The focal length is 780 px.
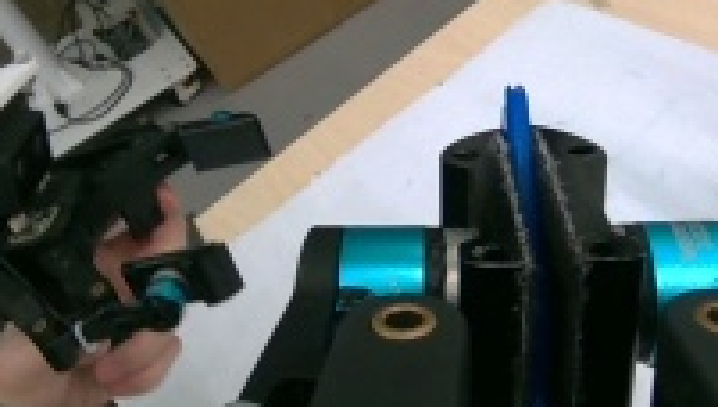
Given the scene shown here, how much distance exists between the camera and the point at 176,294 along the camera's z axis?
285mm

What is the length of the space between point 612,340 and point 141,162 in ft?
1.03

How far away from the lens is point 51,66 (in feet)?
7.01

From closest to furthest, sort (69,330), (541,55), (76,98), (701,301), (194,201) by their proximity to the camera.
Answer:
(701,301)
(69,330)
(541,55)
(194,201)
(76,98)

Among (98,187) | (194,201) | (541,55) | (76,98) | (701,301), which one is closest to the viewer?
(701,301)

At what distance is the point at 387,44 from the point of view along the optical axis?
6.326 feet

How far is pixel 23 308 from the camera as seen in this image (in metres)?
0.29

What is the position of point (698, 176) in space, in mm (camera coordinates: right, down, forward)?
(213, -17, 469)

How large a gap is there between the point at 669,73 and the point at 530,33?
13.7 centimetres

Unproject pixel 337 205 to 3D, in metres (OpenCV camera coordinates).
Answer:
(-0.015, 0.001, 0.590)

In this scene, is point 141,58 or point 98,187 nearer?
point 98,187

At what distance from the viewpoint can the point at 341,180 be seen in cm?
60.7

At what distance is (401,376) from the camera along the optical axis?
0.06m

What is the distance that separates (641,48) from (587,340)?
54.4cm

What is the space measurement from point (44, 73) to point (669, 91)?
1.94 meters

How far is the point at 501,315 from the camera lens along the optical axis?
0.08 metres

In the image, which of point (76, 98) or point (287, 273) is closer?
point (287, 273)

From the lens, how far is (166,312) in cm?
28.4

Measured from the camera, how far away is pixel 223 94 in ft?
6.71

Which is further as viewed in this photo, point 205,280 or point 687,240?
point 205,280

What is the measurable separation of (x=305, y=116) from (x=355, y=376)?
180.9 centimetres

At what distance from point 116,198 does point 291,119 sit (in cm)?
152.9

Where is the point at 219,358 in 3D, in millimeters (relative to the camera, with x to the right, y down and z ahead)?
(-90, 102, 531)
